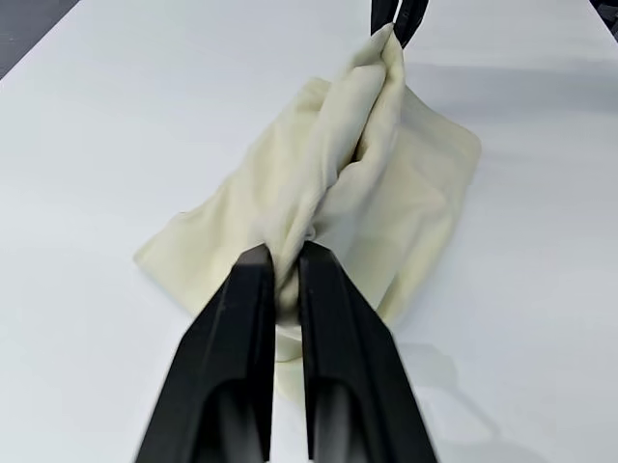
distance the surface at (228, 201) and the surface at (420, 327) Best guess: 16.9 cm.
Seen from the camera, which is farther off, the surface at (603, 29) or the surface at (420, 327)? It would be the surface at (603, 29).
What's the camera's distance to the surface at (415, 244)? About 19.6 cm.
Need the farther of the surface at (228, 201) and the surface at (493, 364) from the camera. It would be the surface at (228, 201).
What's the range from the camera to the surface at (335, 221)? It's roughly 10.6 cm from the lens.
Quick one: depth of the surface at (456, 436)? 17.0 cm.
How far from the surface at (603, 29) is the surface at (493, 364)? ~41.3 cm
